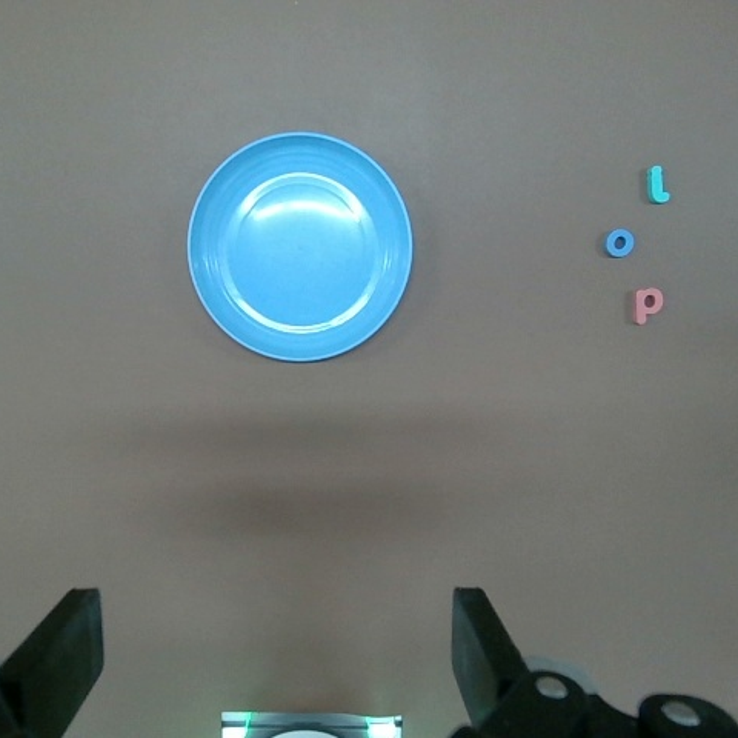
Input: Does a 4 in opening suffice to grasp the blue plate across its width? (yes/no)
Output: no
